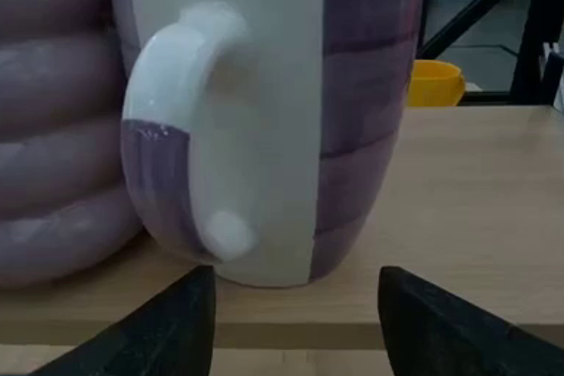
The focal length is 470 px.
<question>If the robot picked up the purple-and-white striped mug, which horizontal direction would it need to carry it to reach the wooden board at (519, 214)? Return JSON.</question>
<answer>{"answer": "right"}</answer>
<question>To head to the purple-and-white striped mug, should the wooden board at (519, 214) move down or up in the image? Return JSON.</question>
<answer>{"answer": "up"}</answer>
<question>If the robot picked up the wooden board at (519, 214) and set it down at the purple-and-white striped mug, would the object move farther from the camera or closer to the camera? Return JSON.</question>
<answer>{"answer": "closer"}</answer>
